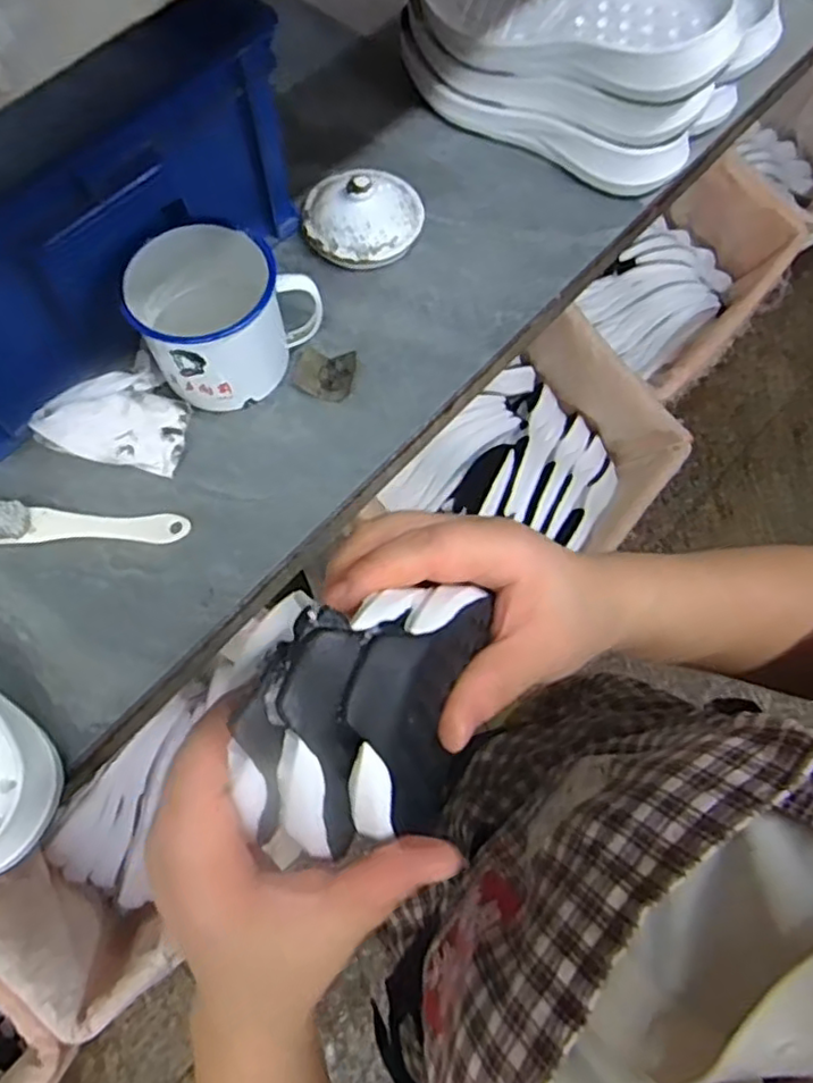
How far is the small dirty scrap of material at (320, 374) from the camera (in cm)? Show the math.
Endpoints: (291, 373), (356, 373)
Real size ≈ 5.1 cm
Size in pixels = 356 - 291 = 65 px
Focal length ≈ 720 px
Depth = focal length * real size / size in pixels = 720 * 5.1 / 65 = 56.5 cm
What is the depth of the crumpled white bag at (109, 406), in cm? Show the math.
Endpoints: (29, 421), (190, 421)
Real size ≈ 11.9 cm
Size in pixels = 190 - 29 = 161 px
Depth = focal length * real size / size in pixels = 720 * 11.9 / 161 = 53.2 cm
